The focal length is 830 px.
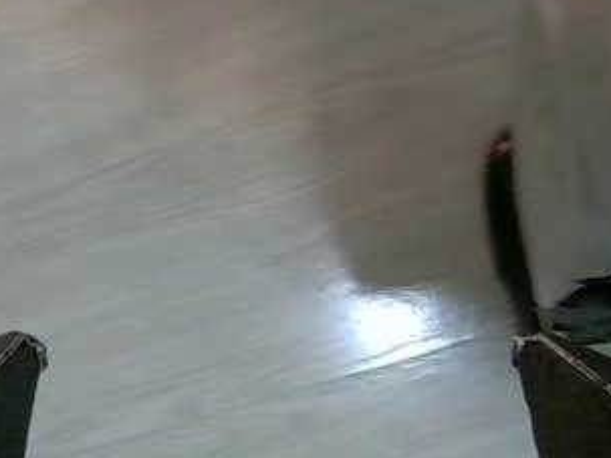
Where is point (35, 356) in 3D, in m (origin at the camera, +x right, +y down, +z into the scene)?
(-0.035, 0.017, 0.104)

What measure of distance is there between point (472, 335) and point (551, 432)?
427 mm

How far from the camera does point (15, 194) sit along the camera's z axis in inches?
19.87

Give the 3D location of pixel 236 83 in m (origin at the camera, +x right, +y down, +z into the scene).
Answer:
(-0.042, -0.088, 0.495)

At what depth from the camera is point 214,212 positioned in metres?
0.507

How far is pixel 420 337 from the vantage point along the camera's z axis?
524 millimetres

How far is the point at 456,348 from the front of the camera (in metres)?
0.525

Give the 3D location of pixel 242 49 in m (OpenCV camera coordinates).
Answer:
(-0.038, -0.108, 0.492)

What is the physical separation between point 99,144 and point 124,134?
1.7 cm

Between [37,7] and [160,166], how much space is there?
4.82 inches

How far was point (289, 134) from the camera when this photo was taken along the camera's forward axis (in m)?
0.500

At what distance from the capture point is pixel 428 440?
21.17 inches

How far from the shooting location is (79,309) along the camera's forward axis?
517 millimetres

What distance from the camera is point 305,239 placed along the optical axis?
1.676 ft

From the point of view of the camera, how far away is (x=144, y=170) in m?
0.502

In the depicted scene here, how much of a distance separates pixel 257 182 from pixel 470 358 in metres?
0.173

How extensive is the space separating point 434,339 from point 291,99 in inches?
6.86

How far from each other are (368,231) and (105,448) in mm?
225
